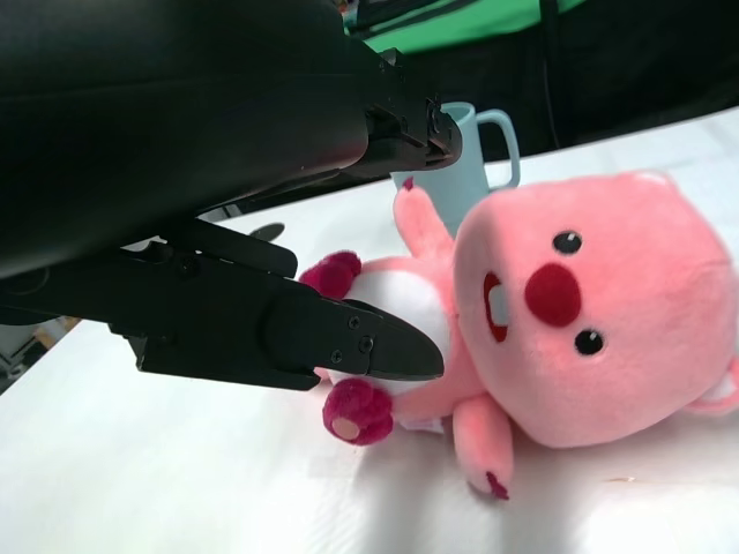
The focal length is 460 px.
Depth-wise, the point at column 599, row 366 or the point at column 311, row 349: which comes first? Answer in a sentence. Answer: In the depth comparison of the point at column 599, row 366 and the point at column 311, row 349, the closer one is the point at column 311, row 349.
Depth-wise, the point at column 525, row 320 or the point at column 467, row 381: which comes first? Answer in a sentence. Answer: In the depth comparison of the point at column 525, row 320 and the point at column 467, row 381, the closer one is the point at column 525, row 320.
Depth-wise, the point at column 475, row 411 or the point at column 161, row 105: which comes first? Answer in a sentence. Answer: In the depth comparison of the point at column 475, row 411 and the point at column 161, row 105, the closer one is the point at column 161, row 105.
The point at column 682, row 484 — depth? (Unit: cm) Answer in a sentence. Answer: The z-distance from the camera to the point at column 682, row 484 is 18.8cm.
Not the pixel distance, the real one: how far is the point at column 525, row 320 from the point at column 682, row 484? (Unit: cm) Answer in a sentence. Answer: Taking depth into account, the point at column 525, row 320 and the point at column 682, row 484 are 10.6cm apart.
